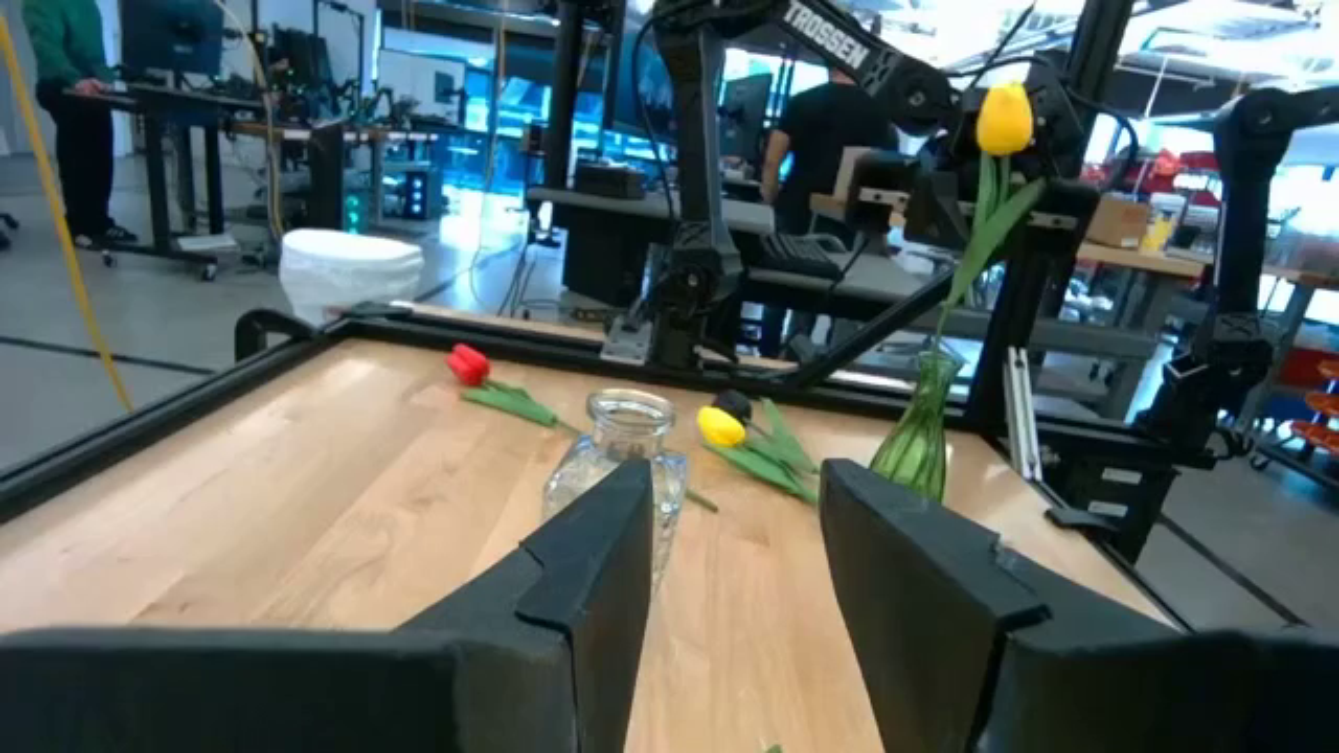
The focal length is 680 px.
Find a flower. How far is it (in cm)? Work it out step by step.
Location: (718, 425)
Endpoints: (698, 418), (743, 441)
Apparent span = √((743 − 698)² + (441 − 418)²) = 51 px
Physical span ≈ 4.6 cm
Distance from the camera = focal length × physical span ÷ apparent span = 680 × 4.6 ÷ 51 = 61.3 cm
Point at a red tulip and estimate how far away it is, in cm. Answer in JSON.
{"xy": [467, 362], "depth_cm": 67.6}
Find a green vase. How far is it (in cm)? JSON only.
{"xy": [909, 463], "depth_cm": 47.9}
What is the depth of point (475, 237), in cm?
505.6
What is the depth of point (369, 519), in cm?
43.7
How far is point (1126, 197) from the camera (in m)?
2.41
